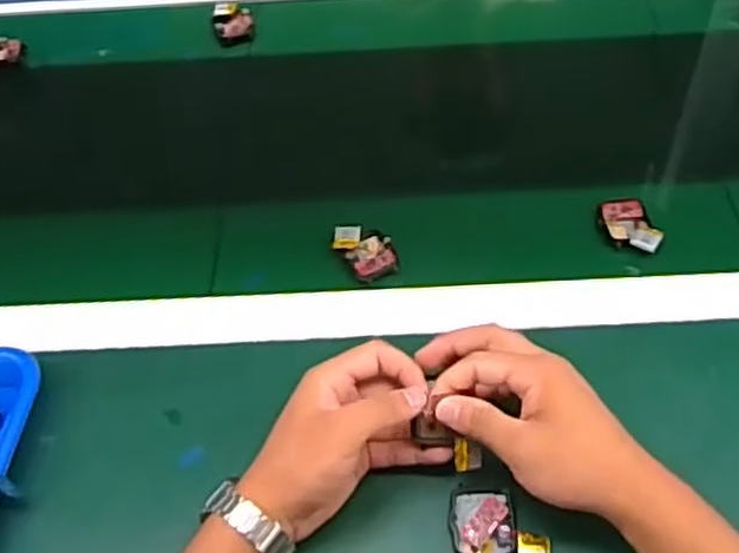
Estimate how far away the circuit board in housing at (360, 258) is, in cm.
61.8
